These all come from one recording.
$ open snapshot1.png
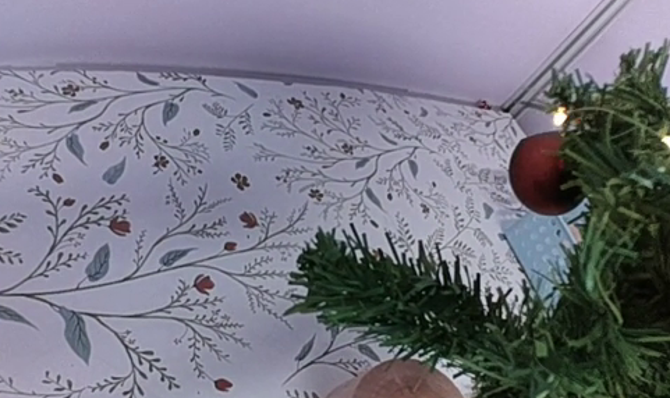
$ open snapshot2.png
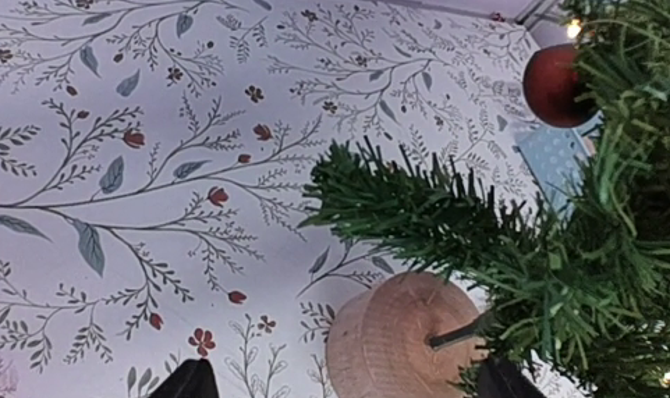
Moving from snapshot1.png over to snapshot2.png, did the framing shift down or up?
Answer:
Down
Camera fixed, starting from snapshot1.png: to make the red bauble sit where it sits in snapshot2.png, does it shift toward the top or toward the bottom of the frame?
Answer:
Toward the top
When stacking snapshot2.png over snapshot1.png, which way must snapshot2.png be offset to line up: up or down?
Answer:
Down
